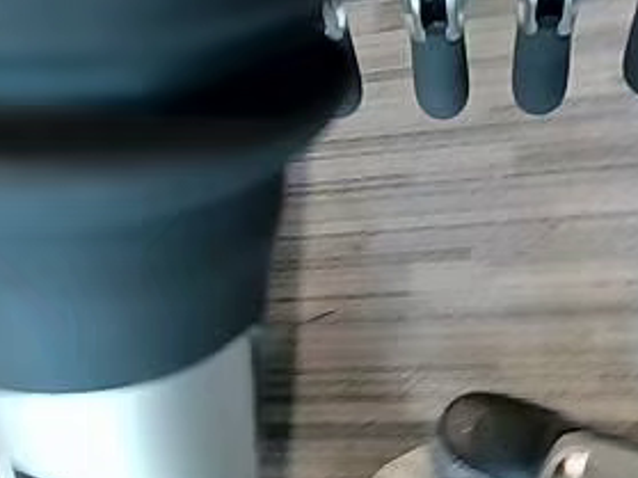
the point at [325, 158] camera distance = 0.701 m
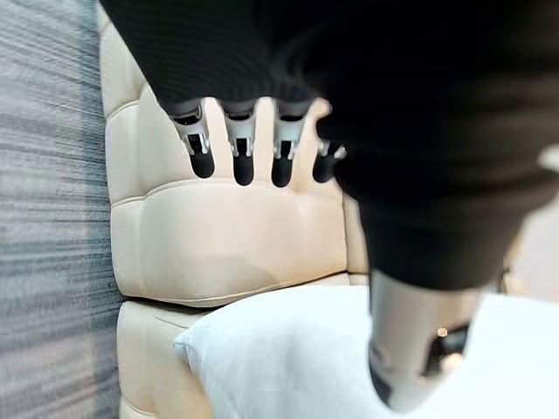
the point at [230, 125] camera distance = 0.155 m
